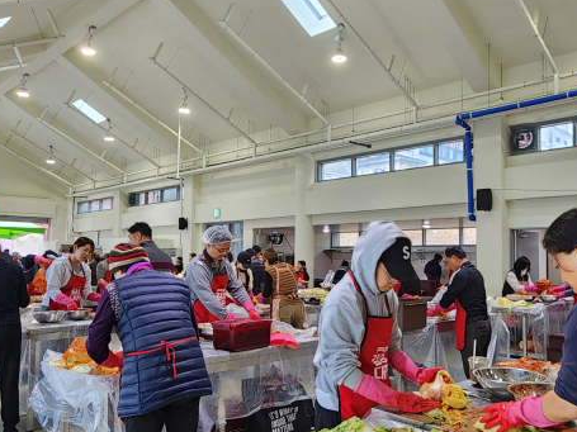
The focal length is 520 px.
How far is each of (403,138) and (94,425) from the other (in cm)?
960

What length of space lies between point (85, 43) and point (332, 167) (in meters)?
6.22

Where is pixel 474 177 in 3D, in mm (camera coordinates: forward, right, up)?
(9946, 3606, 734)

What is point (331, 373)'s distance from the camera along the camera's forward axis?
216cm

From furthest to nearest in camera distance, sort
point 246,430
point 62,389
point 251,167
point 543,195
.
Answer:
point 251,167, point 543,195, point 246,430, point 62,389

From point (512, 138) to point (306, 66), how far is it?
4.53 meters

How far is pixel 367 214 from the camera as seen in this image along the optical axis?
12.2 metres

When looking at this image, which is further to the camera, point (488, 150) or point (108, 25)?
point (108, 25)

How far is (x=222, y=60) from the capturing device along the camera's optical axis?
445 inches

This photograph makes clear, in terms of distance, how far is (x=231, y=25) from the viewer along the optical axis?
10.8m

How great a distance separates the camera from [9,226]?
67.9 feet

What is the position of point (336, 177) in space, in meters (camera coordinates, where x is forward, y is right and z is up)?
(13.02, 1.21, 0.95)

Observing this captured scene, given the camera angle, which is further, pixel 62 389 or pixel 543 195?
pixel 543 195

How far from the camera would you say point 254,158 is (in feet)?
44.9

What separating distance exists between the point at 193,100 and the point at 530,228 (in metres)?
8.73

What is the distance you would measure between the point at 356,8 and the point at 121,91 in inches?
285

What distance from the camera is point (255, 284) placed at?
1012 cm

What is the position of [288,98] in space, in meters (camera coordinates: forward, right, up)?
(12.64, 0.01, 2.83)

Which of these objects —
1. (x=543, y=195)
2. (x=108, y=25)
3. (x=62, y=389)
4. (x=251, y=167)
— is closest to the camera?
(x=62, y=389)

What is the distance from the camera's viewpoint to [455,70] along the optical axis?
10078 millimetres

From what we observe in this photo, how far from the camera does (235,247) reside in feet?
51.9

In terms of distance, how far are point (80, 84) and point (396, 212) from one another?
938cm

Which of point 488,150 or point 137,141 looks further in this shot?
point 137,141
